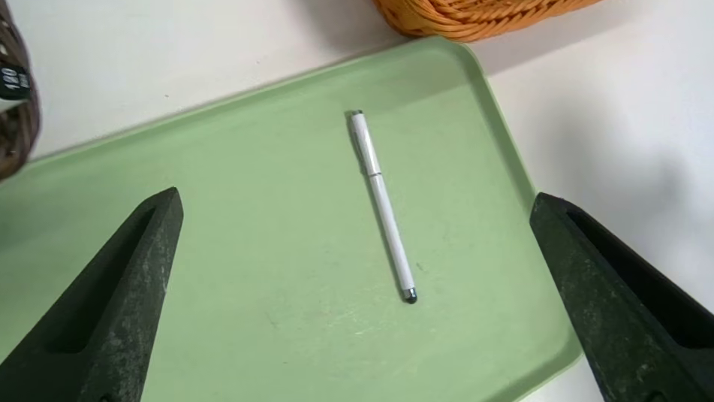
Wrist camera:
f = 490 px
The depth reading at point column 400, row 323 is 33.5 centimeters.
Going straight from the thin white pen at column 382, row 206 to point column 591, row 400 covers 22.5 centimeters.
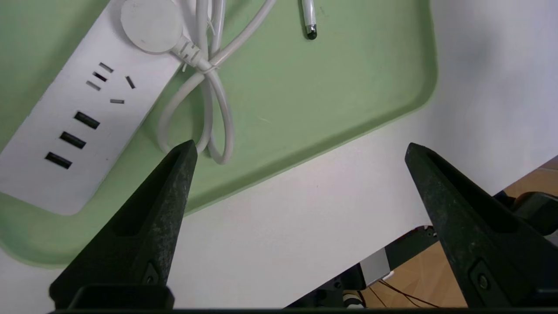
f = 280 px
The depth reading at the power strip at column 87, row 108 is 16.1 centimeters.
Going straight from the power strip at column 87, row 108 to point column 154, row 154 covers 5.6 centimeters.
